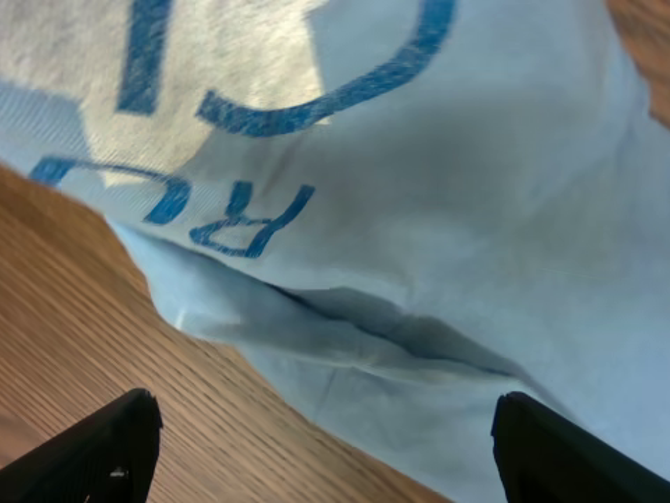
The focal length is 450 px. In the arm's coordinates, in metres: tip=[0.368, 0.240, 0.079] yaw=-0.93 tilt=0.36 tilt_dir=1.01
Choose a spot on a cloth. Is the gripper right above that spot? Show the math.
Cloth: pixel (443, 277)
Where the gripper would land: (355, 319)
Offset right in the image ≈ 0.033 m
Offset up in the image ≈ 0.018 m
Image right, in the arm's axes = (cos(yaw), sin(yaw)) = (cos(-0.93), sin(-0.93)) = (0.598, -0.802)
Image up, in the arm's axes = (-sin(yaw), cos(yaw)) = (0.802, 0.598)
Move = offset right * image right + offset up * image up = 0.033 * (0.598, -0.802) + 0.018 * (0.802, 0.598) = (0.034, -0.016) m
Target = tip + move = (0.368, 0.240) + (0.034, -0.016) = (0.402, 0.224) m
Distance to move = sqrt(0.034^2 + (-0.016)^2) = 0.038 m
Lined up (within 0.02 m)? 0.038 >= 0.02, so no
